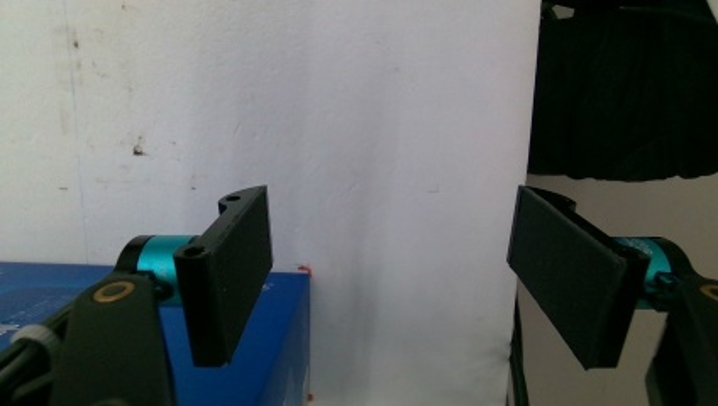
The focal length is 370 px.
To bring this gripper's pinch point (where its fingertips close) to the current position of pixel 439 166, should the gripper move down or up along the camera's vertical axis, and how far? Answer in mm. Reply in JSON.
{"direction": "up", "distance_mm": 31}

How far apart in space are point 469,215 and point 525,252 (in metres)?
0.14

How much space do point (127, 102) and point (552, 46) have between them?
1.234ft

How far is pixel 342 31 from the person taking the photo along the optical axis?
23.5 centimetres

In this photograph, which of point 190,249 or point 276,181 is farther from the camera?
point 276,181

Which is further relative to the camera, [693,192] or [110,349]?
[693,192]

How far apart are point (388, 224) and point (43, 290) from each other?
21.2 centimetres

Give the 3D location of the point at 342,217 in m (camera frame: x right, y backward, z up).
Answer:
(-0.010, -0.251, -0.010)

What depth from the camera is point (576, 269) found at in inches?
3.24

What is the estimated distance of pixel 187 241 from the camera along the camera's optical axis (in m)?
0.09

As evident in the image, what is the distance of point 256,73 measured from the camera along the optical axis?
9.38 inches

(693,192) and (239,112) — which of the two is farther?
(693,192)

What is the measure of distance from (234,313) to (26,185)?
10.10 inches

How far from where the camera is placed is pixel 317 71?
238 mm

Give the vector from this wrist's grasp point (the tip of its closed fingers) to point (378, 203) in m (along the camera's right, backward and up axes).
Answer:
(0.004, -0.138, 0.005)

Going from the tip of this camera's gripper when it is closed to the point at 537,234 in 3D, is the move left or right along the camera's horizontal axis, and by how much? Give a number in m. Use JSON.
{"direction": "right", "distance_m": 0.039}

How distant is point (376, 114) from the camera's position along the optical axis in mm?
242

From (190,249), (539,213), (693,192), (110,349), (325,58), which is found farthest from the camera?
(693,192)

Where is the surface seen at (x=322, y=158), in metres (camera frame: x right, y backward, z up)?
(-0.023, -0.246, 0.029)

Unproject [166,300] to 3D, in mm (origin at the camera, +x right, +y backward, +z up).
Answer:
(-42, -81, -22)

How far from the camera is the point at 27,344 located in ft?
0.20

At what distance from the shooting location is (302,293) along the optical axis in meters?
0.23

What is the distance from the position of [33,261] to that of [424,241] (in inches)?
10.73

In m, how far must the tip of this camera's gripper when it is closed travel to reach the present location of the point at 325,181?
0.14

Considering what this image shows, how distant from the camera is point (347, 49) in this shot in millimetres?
237

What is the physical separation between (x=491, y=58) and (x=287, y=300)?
20.1 centimetres

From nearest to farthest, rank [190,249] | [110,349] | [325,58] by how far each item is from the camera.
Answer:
[110,349] < [190,249] < [325,58]
